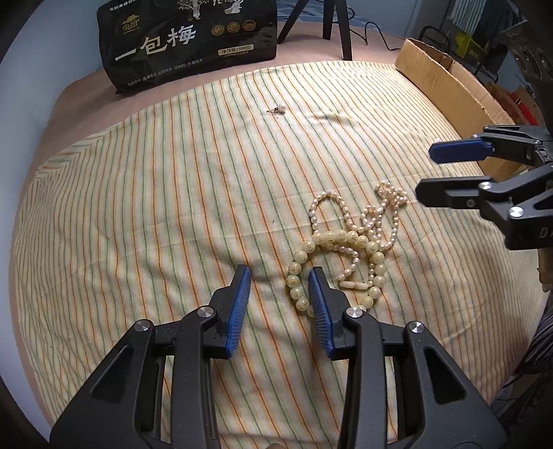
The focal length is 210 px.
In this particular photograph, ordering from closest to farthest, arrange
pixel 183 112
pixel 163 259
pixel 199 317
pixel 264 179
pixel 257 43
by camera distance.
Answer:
pixel 199 317, pixel 163 259, pixel 264 179, pixel 183 112, pixel 257 43

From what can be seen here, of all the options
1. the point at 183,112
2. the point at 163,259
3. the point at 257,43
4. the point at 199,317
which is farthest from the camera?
the point at 257,43

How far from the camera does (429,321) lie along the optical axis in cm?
10.8

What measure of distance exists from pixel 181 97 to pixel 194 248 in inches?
6.41

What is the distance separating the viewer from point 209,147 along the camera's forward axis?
0.512ft

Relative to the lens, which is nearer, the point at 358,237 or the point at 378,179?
the point at 358,237

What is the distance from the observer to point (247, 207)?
0.449 ft

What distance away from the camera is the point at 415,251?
0.13 metres

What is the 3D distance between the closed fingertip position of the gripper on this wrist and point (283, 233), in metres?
0.03

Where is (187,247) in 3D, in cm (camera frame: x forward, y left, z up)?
(12.4, 5.6, -1.8)

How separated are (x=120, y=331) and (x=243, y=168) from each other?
0.476ft

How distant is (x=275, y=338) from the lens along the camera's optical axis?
4.17 inches

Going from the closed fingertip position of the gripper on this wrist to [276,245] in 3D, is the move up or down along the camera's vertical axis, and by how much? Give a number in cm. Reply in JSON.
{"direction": "up", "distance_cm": 1.8}

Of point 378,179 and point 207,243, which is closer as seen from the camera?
point 207,243

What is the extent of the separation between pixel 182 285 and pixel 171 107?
17.0 cm

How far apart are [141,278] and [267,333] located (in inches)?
3.38

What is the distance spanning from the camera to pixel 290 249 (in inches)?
5.00

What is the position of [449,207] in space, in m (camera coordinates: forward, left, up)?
(0.097, -0.103, 0.007)

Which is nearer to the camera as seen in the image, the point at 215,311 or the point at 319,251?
the point at 215,311

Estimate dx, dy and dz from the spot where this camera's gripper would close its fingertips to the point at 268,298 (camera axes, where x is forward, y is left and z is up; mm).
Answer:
(-16, 4, -11)

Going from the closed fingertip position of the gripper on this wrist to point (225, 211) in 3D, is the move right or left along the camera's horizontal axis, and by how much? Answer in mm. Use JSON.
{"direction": "left", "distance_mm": 33}

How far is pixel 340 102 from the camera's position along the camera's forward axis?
0.19 m

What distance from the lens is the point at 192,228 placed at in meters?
0.13

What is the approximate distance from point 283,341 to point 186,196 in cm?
11.2

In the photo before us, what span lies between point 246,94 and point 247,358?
22.2cm

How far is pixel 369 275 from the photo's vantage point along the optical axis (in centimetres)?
12.1

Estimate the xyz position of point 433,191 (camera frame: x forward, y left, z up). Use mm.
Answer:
(102, -94, 16)
